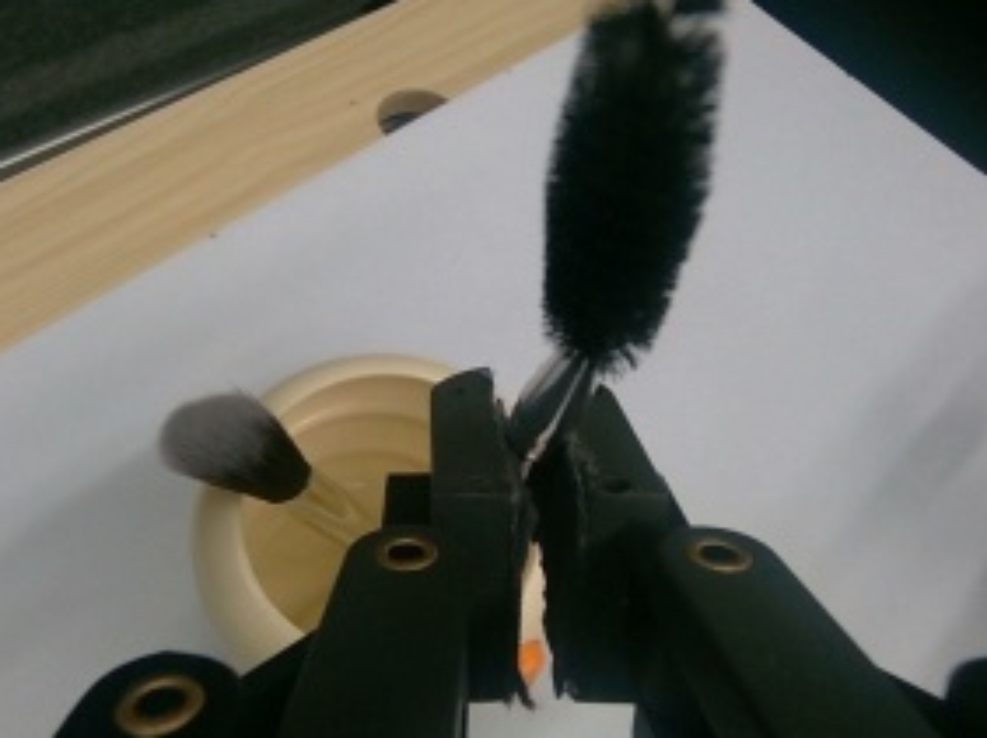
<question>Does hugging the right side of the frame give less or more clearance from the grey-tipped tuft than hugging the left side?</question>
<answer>More</answer>
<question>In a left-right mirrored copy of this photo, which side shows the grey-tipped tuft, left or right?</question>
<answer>Right</answer>
